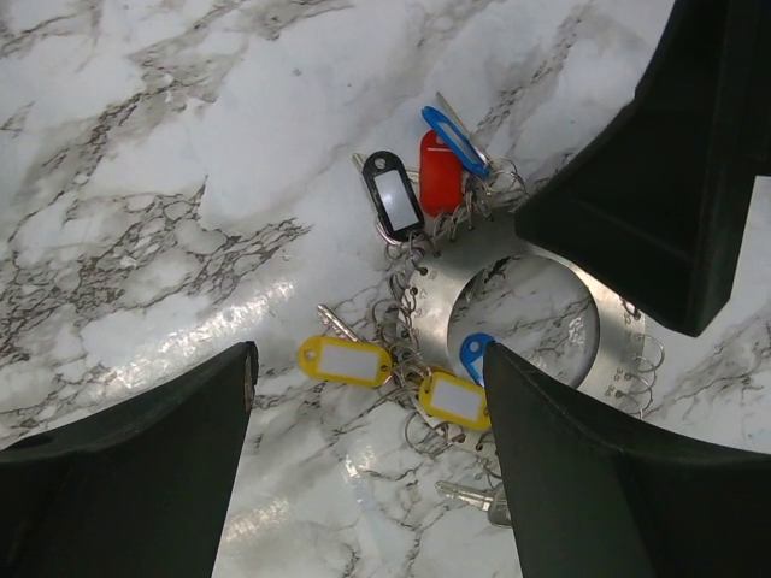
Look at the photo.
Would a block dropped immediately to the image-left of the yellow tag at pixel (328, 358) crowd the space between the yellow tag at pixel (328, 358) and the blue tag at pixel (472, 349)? no
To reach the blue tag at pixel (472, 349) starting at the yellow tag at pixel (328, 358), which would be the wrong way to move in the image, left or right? left
